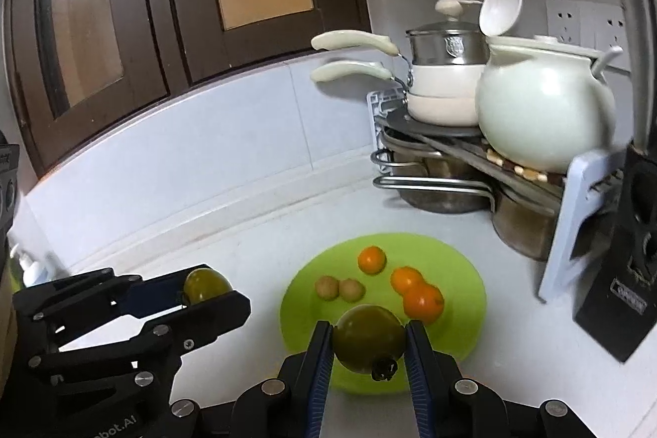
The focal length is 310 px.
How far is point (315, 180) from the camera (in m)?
0.555
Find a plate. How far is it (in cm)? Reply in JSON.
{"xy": [443, 253], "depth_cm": 36.8}
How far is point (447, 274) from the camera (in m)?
0.348
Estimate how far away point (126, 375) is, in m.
0.071
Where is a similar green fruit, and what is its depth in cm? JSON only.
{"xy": [369, 341], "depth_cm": 10.8}
